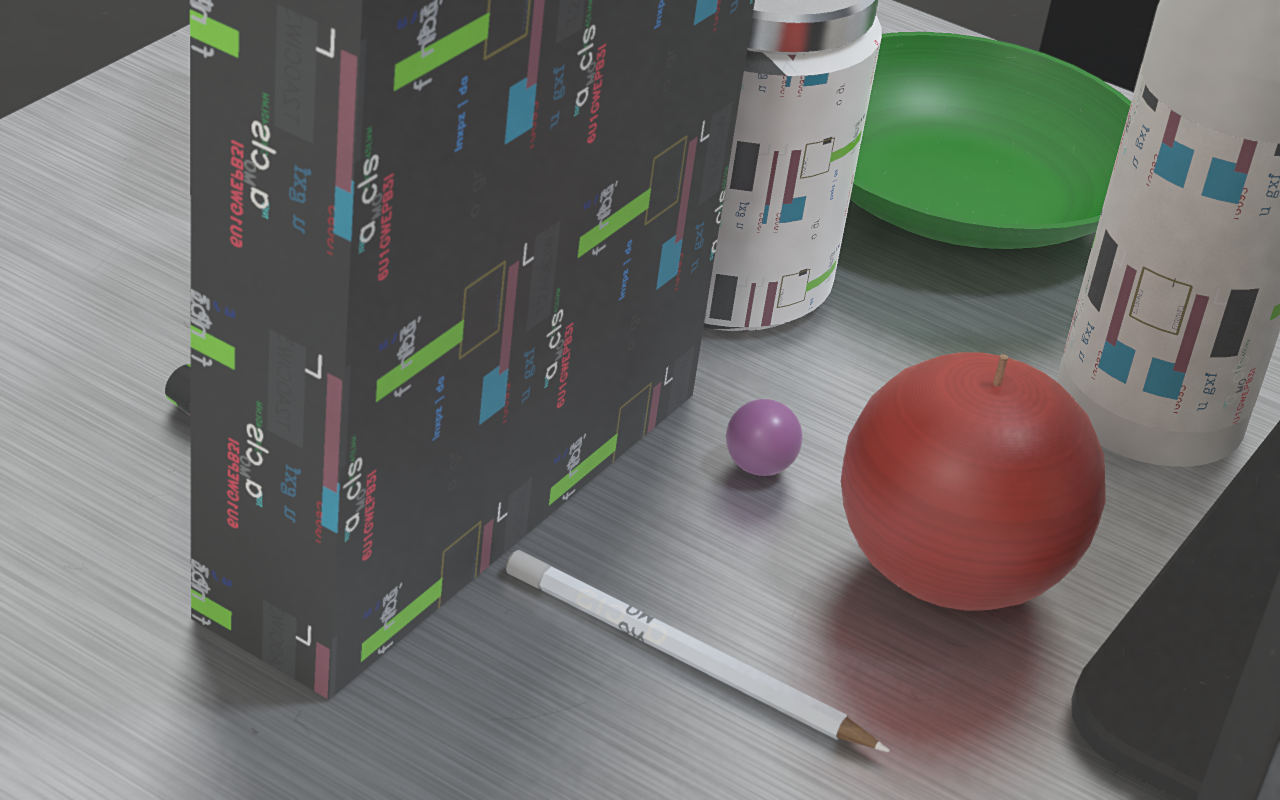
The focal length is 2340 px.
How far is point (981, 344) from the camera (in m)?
0.860
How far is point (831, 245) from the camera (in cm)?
84.3
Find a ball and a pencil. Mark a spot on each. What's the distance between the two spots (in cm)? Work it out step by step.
Ball: at (764, 437), depth ~ 76.6 cm
Pencil: at (689, 650), depth ~ 70.0 cm
Offset in the image plane ~ 6.8 cm
Depth offset = 76.6 - 70.0 = 6.6 cm
Straight-line distance = sqrt(offset in the image plane**2 + depth offset**2) = sqrt(6.8**2 + 6.6**2) = 9.5 cm
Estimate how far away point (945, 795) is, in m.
0.673
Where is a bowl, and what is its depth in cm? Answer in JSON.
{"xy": [986, 142], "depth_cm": 97.3}
